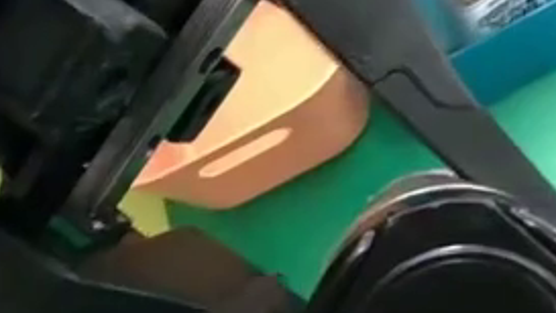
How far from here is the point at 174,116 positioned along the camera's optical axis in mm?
131

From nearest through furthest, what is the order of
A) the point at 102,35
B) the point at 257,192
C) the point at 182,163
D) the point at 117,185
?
the point at 102,35, the point at 117,185, the point at 182,163, the point at 257,192

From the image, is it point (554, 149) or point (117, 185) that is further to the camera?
point (554, 149)

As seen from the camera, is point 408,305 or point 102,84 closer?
point 408,305

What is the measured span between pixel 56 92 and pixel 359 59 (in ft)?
0.155

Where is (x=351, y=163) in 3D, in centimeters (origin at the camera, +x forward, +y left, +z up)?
(36.6, -4.2, -0.4)

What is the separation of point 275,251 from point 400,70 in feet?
0.870

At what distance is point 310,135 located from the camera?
32.8 centimetres

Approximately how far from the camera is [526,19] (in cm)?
27.9

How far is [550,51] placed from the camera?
31.3 cm

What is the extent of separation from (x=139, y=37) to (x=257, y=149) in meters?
0.217

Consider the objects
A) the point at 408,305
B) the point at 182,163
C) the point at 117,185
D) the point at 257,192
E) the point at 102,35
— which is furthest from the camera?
the point at 257,192

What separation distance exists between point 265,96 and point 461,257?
332 millimetres

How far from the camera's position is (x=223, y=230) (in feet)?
1.262

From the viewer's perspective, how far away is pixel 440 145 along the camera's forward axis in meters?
0.110

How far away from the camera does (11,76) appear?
10.8 cm

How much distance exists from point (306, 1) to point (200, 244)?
0.216 feet

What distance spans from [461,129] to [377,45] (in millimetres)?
20

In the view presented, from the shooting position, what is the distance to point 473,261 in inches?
3.10

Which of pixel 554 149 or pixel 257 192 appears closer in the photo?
pixel 554 149

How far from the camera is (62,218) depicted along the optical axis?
0.127 metres

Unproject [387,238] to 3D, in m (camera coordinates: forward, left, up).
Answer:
(0.083, -0.014, -0.011)

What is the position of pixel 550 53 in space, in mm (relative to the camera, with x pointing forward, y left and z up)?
(315, -136, 51)
